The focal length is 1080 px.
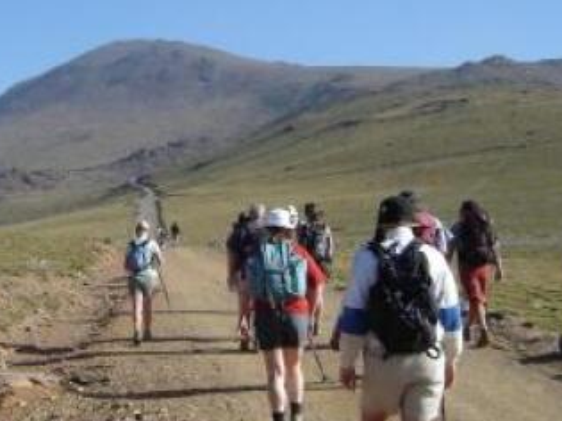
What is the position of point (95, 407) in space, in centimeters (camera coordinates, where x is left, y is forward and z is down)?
(243, 1404, 259)

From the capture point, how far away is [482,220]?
18134 mm

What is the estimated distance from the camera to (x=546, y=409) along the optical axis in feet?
44.4

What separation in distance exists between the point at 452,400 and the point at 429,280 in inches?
246

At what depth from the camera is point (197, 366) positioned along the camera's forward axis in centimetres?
1676

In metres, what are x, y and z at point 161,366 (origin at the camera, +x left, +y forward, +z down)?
(1.88, 16.93, 2.46)

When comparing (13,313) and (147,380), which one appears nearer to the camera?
(147,380)

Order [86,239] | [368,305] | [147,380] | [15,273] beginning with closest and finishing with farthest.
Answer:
[368,305] → [147,380] → [15,273] → [86,239]

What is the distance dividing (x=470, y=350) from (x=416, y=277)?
11030mm

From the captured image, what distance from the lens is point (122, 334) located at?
69.8 ft

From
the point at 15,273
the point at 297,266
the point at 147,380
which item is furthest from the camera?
the point at 15,273

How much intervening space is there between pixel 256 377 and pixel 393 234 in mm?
8013

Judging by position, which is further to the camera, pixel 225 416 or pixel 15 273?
pixel 15 273

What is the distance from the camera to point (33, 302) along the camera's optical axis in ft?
90.9

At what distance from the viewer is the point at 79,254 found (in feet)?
156

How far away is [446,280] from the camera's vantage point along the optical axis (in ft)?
26.5

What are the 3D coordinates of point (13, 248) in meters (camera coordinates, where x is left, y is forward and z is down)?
(11.56, 45.83, 1.68)

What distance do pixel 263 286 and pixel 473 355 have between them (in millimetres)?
7857

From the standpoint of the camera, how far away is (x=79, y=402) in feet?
47.8

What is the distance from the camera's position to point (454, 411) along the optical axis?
13.1 meters

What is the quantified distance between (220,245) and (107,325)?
1858 inches

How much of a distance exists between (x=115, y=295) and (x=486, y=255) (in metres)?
16.3

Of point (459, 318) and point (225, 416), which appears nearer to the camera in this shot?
point (459, 318)
